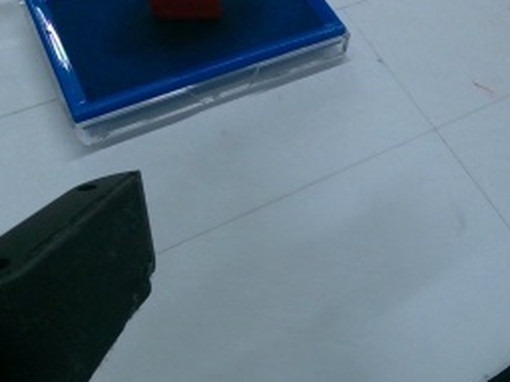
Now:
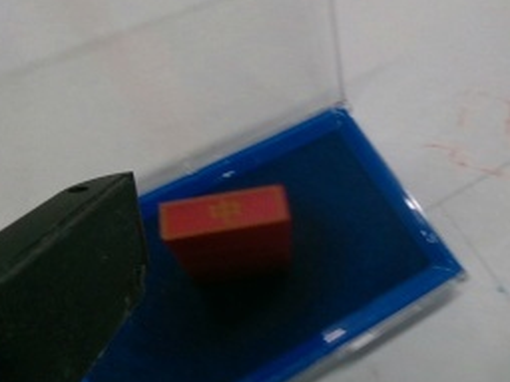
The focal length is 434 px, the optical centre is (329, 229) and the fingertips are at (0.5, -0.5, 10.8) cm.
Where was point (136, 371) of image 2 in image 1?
[105, 60]
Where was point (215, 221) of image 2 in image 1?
out of view
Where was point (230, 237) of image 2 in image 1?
out of view
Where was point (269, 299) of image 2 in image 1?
[204, 33]
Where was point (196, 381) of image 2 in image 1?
[148, 70]
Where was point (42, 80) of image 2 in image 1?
out of view
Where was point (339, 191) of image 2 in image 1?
out of view
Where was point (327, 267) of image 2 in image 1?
[248, 19]
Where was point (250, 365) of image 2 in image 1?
[186, 65]
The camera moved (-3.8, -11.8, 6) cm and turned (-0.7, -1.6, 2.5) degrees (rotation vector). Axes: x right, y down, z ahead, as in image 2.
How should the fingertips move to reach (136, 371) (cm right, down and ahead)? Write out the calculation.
Match in image 1: (105, 60)
Lens distortion: small
Corrected for the turn = (105, 60) rotated by (0.7, 1.6, -2.5) degrees = (112, 66)
Parallax in y = 66 - 371 = -305 px
Pixels from centre = 66 - 229 = -163 px
Depth = (focal length * move down - pixels from centre * move ahead) / parallax = (434 * (-11.8) - (-163) * 6) / (-305) = (-5121.2 - (-978)) / (-305) = -4143.2 / (-305) = 13.6 cm
Right of the camera = (x - centre x) * depth / focal length = (136 - 329) * 13.6 / 434 = -6.0 cm
Down from the camera = (y - centre y) * depth / focal length = (371 - 229) * 13.6 / 434 = 4.4 cm
From the fingertips = (right, down, depth) - fingertips = (-6.0, 4.4, 13.6) - (0.5, -0.5, 10.8) = (-6.5, 4.9, 2.8) cm
Between the fingers? no
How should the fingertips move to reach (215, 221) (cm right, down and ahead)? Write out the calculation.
Match in image 1: out of view, so can't triangulate
Depth ≈ 11.5 cm
Right of the camera = (x - centre x) * depth / focal length = (215 - 329) * 11.5 / 434 = -3.0 cm
Down from the camera = (y - centre y) * depth / focal length = (221 - 229) * 11.5 / 434 = -0.2 cm
From the fingertips = (right, down, depth) - fingertips = (-3.0, -0.2, 11.5) - (0.5, -0.5, 10.8) = (-3.5, 0.3, 0.7) cm
Between the fingers? maybe
